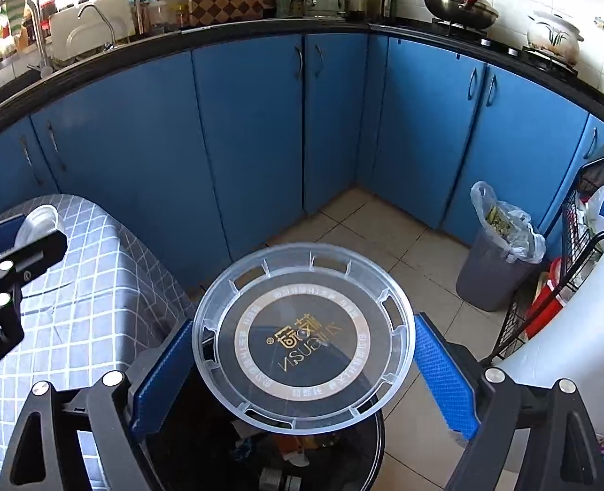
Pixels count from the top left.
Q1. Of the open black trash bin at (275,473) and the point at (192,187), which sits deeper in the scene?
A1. point at (192,187)

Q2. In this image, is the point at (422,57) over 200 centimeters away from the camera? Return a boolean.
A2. false

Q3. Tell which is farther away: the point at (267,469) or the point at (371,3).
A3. point at (371,3)

